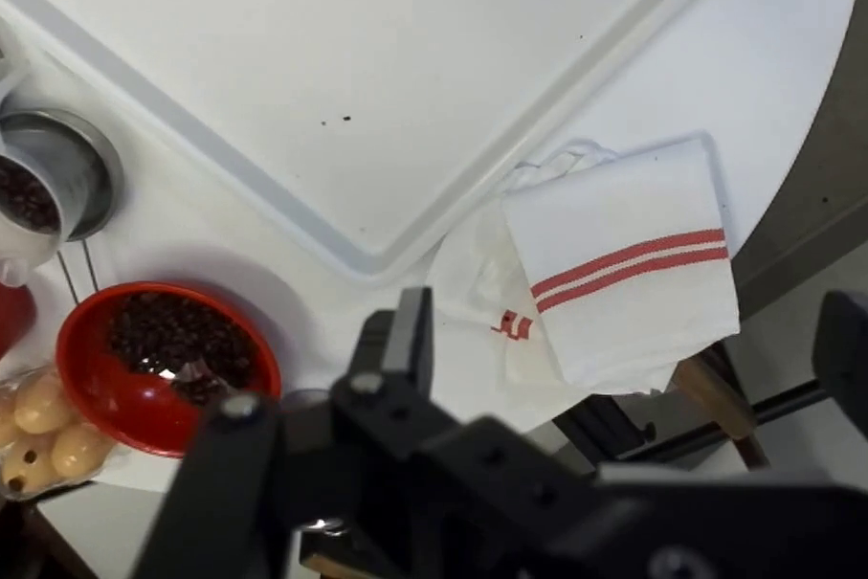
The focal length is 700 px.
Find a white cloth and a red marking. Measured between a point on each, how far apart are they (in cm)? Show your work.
White cloth: pixel (614, 228), depth ≈ 50.3 cm
Red marking: pixel (707, 255), depth ≈ 51.5 cm
Difference across the image ≈ 7.3 cm
Depth difference = 51.5 − 50.3 = 1.2 cm
Straight-line distance = √(difference across the image² + depth difference²) = √(7.3² + 1.2²) = 7.4 cm
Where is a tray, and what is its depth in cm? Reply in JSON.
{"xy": [359, 36], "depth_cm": 45.9}
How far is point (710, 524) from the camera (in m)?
0.09
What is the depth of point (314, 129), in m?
0.49
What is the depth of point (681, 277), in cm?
52.5
